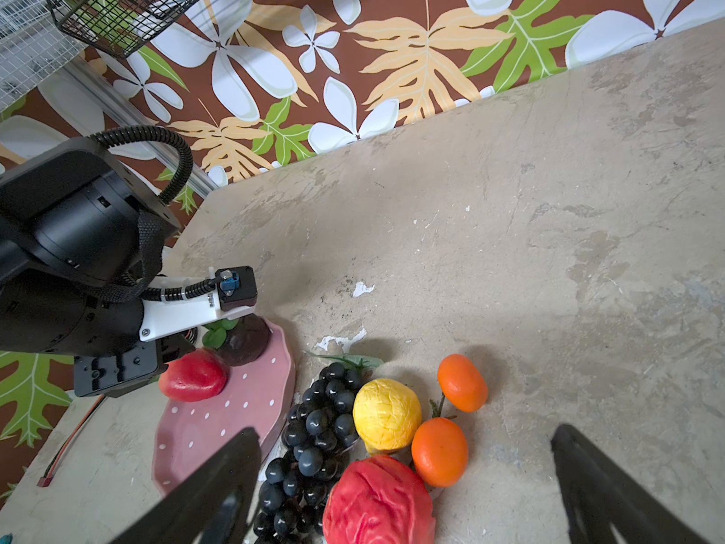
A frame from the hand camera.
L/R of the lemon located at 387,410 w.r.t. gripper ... Left
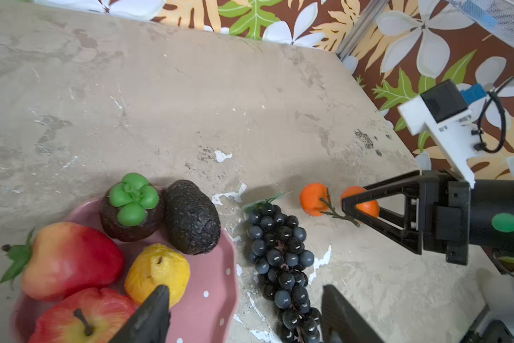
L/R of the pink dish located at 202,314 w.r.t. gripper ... Left
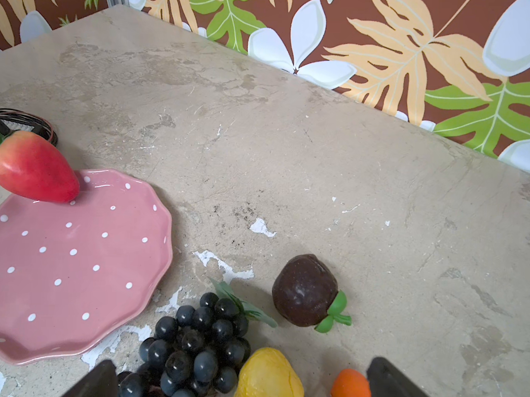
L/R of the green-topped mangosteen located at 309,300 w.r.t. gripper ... Right
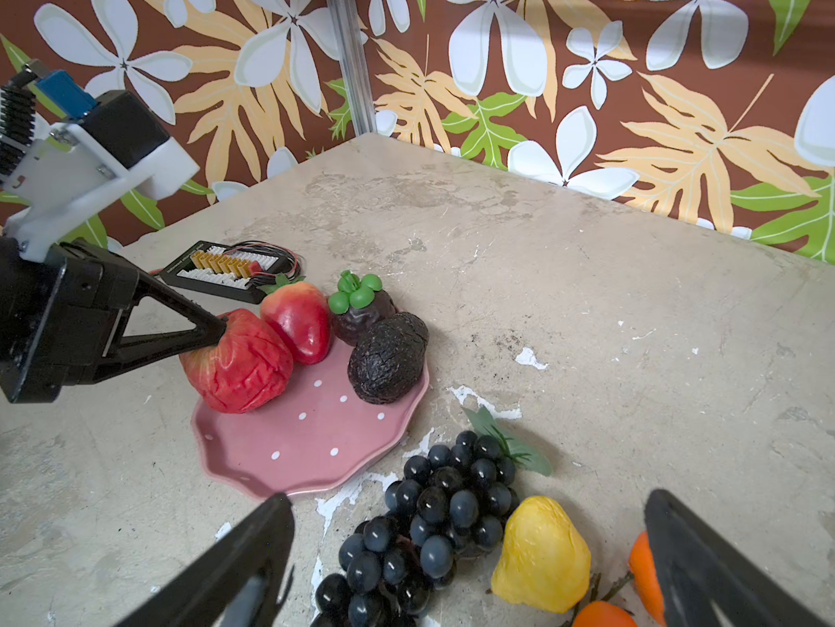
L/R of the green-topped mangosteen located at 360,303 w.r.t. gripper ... Left
